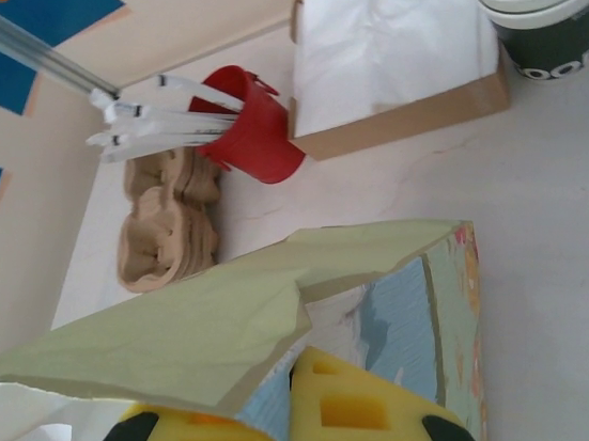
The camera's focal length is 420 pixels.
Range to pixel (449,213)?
roughly 38.2 centimeters
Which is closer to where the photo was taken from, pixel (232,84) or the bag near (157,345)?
the bag near (157,345)
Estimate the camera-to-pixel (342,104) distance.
roughly 42.9 centimeters
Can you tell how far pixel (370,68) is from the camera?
roughly 42.3 centimeters
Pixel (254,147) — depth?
roughly 45.0 centimeters
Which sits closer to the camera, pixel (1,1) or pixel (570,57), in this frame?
pixel (570,57)
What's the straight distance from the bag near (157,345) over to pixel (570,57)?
roughly 37.3 centimeters
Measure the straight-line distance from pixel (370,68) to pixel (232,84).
roughly 15.5 centimeters
